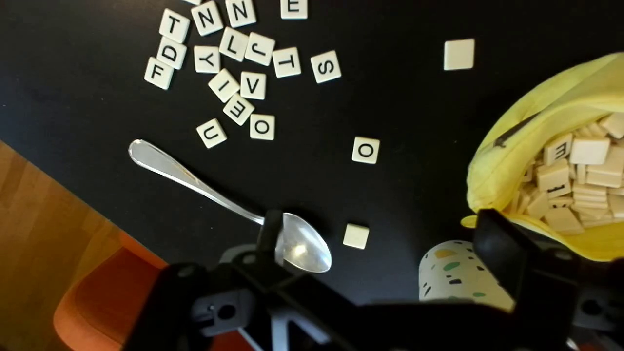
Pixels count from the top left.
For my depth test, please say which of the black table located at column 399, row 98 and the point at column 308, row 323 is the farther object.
The black table located at column 399, row 98

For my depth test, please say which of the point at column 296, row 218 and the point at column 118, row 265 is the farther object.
The point at column 118, row 265

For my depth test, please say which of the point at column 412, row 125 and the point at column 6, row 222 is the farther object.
The point at column 6, row 222

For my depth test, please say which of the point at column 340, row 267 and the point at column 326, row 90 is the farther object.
The point at column 340, row 267

